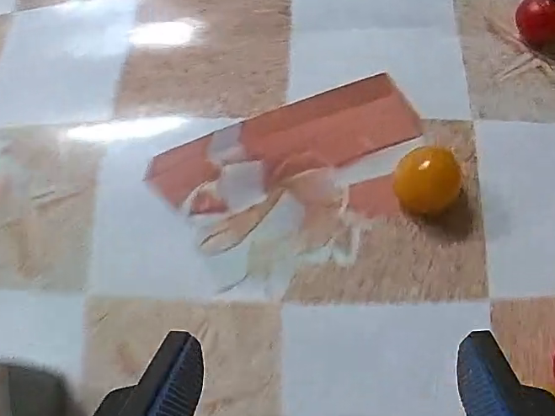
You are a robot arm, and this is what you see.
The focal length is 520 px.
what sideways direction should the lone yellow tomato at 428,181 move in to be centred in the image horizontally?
left
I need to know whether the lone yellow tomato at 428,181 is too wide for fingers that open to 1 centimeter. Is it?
yes
